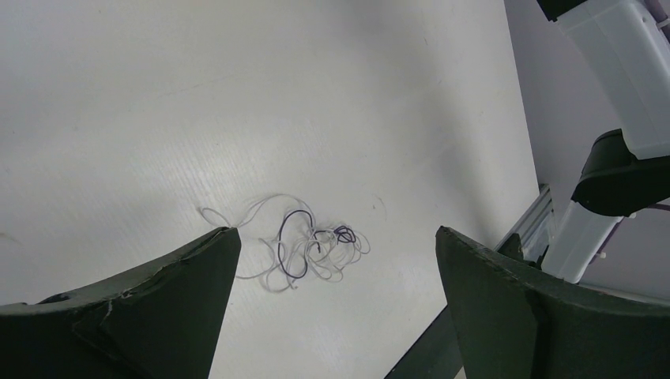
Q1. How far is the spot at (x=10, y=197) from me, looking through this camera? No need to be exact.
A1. Close to 0.25 metres.

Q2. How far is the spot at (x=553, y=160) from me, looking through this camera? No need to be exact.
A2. Close to 0.83 metres.

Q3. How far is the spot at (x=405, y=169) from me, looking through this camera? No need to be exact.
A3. Close to 0.52 metres.

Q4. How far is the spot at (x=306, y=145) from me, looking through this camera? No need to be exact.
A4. Close to 0.40 metres.

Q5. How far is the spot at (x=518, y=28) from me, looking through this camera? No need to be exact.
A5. Close to 0.72 metres.

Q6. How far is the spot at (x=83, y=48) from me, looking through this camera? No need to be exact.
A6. Close to 0.26 metres.

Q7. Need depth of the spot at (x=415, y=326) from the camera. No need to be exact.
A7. That's 0.54 metres.

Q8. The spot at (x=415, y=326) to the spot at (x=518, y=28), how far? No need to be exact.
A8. About 0.65 metres, straight-line.

